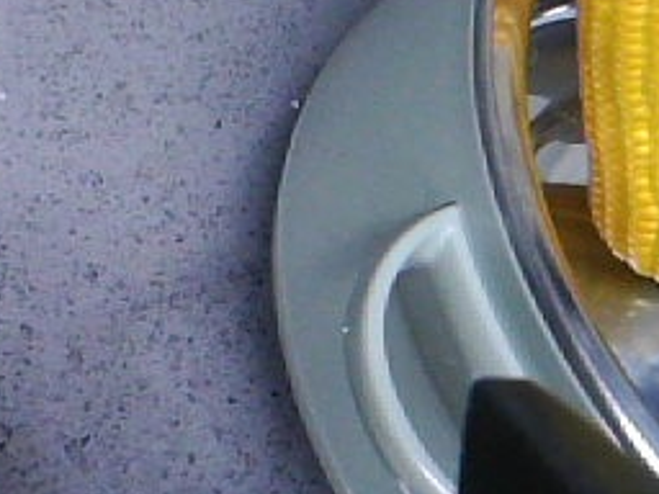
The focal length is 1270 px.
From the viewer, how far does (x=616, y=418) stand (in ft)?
0.833

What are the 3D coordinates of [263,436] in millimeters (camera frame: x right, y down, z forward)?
(-18, 51, 348)

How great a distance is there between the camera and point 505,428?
110 mm

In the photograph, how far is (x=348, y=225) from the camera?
12.73 inches

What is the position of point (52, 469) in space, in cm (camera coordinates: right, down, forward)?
(-7.3, 5.9, 33.6)

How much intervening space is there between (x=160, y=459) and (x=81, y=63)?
0.125 m

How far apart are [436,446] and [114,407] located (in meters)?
0.102

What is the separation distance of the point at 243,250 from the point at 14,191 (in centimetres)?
6.9

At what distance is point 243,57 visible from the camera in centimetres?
40.6

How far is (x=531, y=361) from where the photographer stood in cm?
26.7

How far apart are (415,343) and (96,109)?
13.7 cm

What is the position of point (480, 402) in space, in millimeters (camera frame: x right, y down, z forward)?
(13, 14, 117)

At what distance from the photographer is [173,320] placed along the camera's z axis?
356 millimetres

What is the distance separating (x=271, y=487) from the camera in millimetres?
349

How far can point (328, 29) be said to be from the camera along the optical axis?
1.390 feet

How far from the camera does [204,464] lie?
13.90 inches

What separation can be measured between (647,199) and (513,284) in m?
0.093
